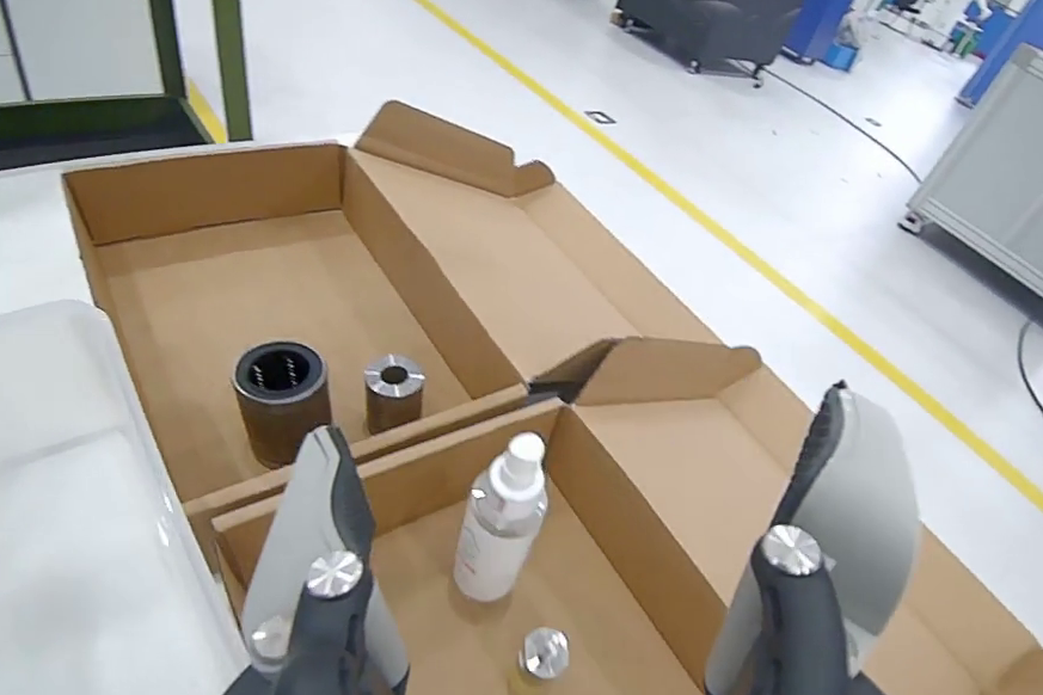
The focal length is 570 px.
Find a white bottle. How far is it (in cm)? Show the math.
Location: (501, 526)
Opposite edges: (468, 507), (542, 527)
Size in pixels = sqrt((542 - 468)**2 + (527 - 507)**2) = 77 px
Physical size ~ 3.9 cm
Depth = focal length * physical size / size in pixels = 570 * 3.9 / 77 = 28.9 cm
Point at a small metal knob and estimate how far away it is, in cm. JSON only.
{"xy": [544, 652], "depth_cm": 29.3}
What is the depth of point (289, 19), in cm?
220.3
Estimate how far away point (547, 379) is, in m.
0.386
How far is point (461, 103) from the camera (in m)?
2.109
